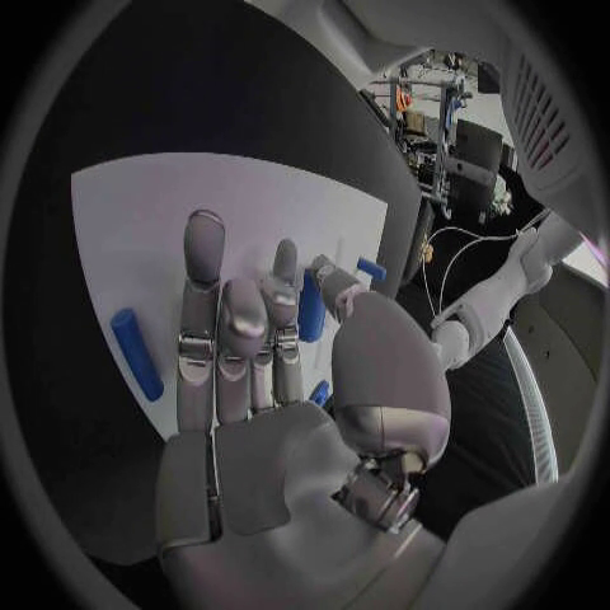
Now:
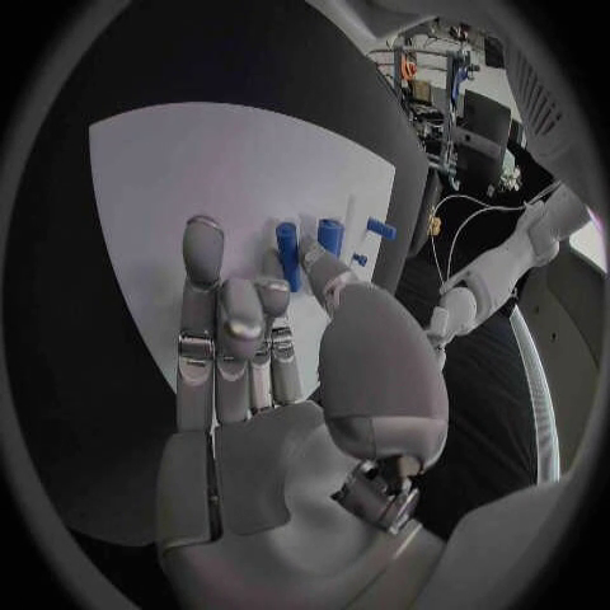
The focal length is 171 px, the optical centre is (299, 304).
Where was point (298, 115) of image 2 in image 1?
[288, 159]
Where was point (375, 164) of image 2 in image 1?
[366, 203]
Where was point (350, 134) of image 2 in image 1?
[341, 175]
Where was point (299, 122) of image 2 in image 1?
[289, 167]
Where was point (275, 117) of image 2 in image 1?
[264, 162]
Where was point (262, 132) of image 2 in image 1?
[251, 179]
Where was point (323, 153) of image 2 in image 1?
[313, 197]
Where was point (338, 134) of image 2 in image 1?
[330, 176]
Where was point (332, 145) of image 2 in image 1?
[322, 188]
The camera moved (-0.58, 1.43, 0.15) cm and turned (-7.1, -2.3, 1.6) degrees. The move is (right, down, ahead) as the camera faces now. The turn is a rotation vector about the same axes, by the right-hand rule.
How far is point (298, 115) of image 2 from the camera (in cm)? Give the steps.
Same point in image 1: (288, 159)
Lens distortion: too large to triangulate
Estimated depth ≈ 10.4 cm
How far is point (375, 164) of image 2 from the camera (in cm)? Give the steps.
Same point in image 1: (366, 203)
Lens distortion: too large to triangulate
Estimated depth ≈ 20.0 cm
